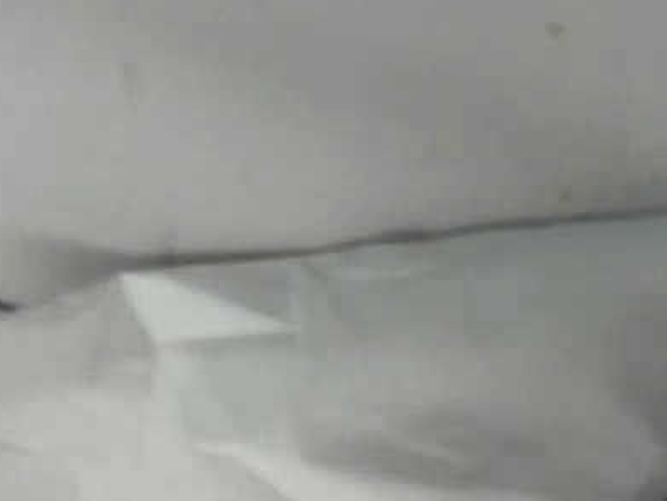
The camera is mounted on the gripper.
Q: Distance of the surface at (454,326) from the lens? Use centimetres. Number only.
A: 16.5
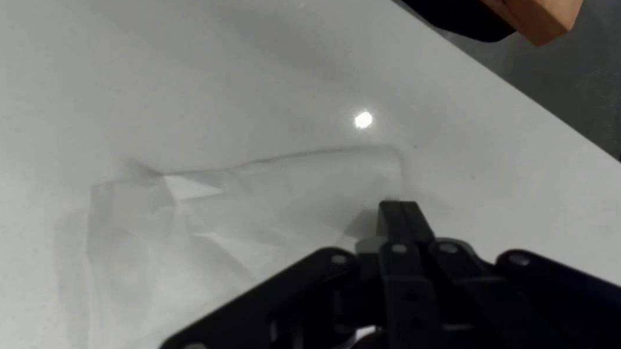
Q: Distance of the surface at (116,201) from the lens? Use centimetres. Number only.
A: 15.0
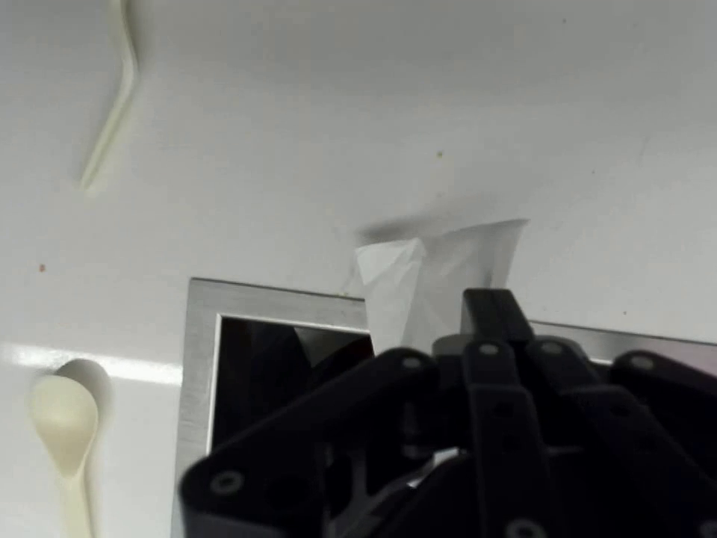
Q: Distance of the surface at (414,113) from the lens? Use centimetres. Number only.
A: 26.6
